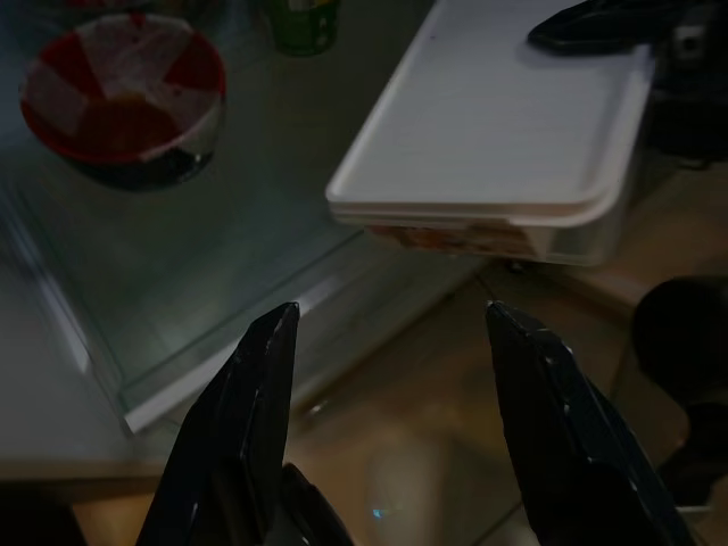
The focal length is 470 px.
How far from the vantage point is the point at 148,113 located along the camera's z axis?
339mm

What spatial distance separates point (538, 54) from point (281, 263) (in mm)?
265

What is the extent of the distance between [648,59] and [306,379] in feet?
1.824

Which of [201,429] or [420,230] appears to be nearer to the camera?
[201,429]

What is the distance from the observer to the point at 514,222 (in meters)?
0.202

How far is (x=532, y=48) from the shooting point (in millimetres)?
241

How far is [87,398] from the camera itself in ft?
1.058

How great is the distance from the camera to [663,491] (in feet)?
0.206

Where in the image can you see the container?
(513, 125)

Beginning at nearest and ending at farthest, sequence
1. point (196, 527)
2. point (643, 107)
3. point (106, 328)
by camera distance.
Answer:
1. point (196, 527)
2. point (643, 107)
3. point (106, 328)

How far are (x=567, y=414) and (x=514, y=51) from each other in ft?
0.750

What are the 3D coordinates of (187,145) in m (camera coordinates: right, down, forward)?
(-0.119, -0.083, 0.300)

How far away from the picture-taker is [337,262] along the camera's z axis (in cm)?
40.3

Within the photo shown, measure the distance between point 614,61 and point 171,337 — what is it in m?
0.366

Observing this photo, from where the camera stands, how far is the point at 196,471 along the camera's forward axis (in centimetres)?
6.5

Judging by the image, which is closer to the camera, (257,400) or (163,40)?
(257,400)

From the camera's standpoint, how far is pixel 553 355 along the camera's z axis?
0.082 meters

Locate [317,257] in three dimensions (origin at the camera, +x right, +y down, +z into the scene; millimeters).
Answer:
(-46, -13, 413)
